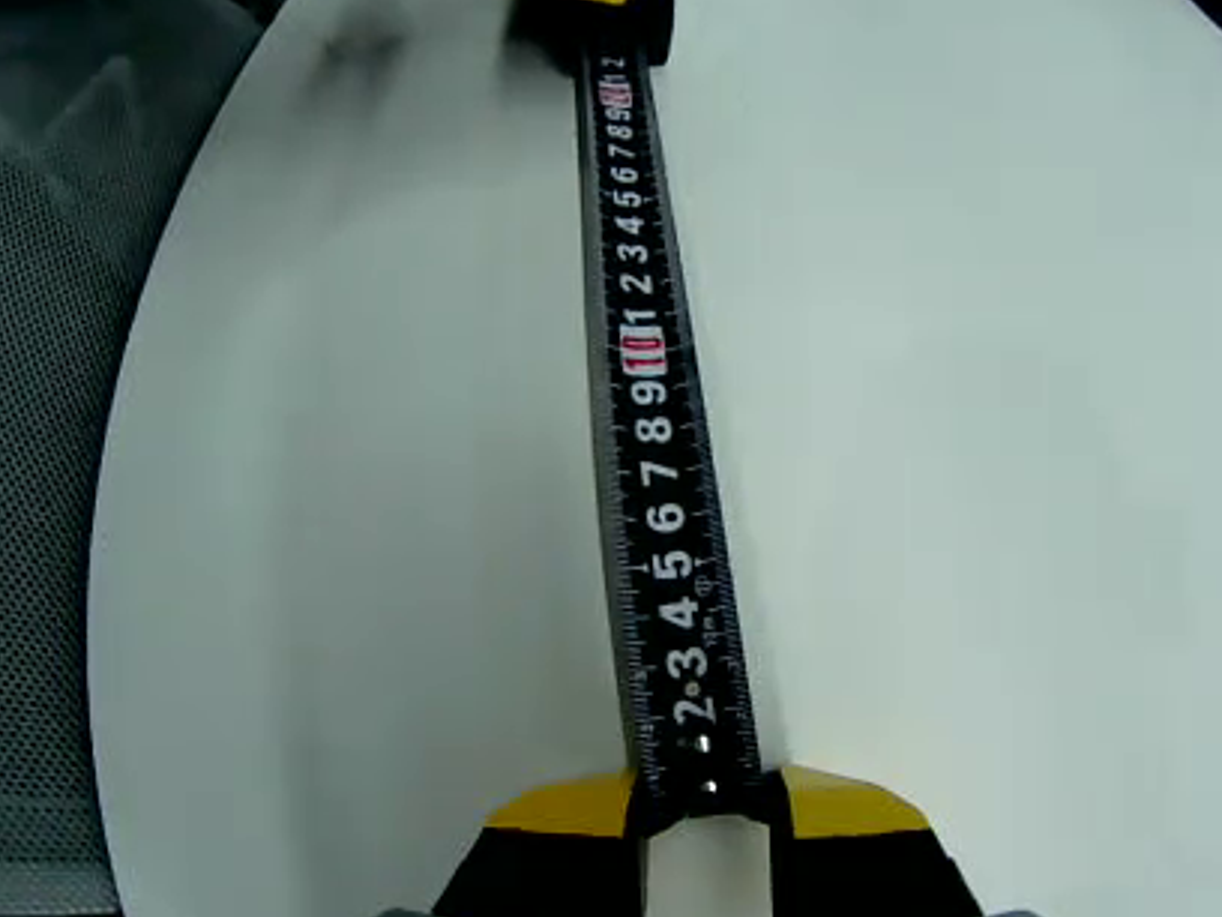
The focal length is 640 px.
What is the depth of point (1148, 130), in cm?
18.5
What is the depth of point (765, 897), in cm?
11.5
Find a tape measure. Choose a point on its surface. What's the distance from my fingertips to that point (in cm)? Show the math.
Where the fingertips would meet: at (707, 763), depth ≈ 12.5 cm
Tape measure: at (669, 567), depth ≈ 12.5 cm
Forward = object depth − fingertip depth = 12.5 − 12.5 = 0.0 cm
Right of the fingertips ≈ -0.8 cm
Down from the fingertips ≈ -4.3 cm
Total distance = √(forward² + right² + down²) = √(0.0² + (-0.8)² + (-4.3)²) = 4.4 cm
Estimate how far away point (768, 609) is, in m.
0.136
